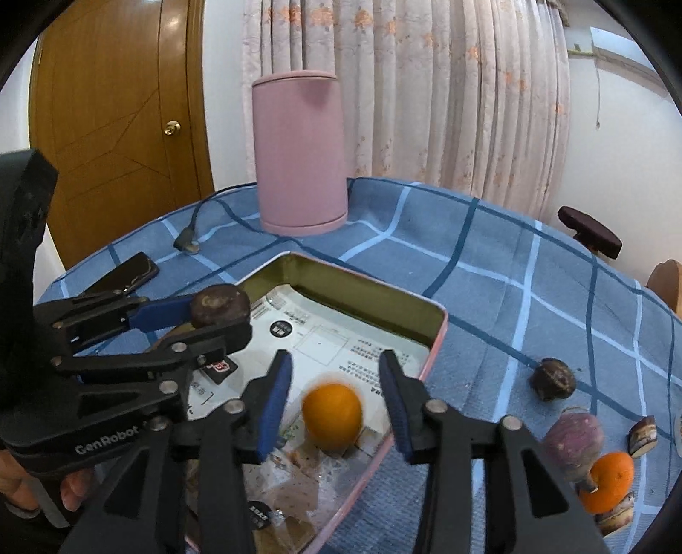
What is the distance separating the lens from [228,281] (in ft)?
0.884

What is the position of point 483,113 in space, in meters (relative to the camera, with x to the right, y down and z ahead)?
(0.796, -0.944, 0.970)

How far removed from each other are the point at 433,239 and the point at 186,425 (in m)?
0.343

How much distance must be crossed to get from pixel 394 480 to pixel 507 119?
180.6 centimetres

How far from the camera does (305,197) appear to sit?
1.078 ft

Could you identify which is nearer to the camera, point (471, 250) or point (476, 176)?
point (471, 250)

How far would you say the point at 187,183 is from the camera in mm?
860

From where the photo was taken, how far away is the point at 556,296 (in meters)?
0.235

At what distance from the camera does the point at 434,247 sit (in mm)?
326

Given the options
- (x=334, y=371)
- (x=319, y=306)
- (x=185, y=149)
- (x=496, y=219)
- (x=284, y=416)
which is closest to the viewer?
(x=284, y=416)

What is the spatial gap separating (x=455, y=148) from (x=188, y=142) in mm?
1231

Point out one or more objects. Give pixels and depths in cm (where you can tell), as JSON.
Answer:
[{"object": "orange", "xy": [332, 415], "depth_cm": 11.3}, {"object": "curtain", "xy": [447, 93], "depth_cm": 88.4}, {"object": "tin", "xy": [439, 324]}]

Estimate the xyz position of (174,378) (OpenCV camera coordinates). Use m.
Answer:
(-0.060, 0.033, 0.081)

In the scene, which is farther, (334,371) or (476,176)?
(476,176)

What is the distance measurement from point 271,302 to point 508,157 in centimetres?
174.4

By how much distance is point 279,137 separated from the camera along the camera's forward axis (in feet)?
0.921

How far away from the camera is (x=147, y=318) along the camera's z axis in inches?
4.99

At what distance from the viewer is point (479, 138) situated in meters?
1.056
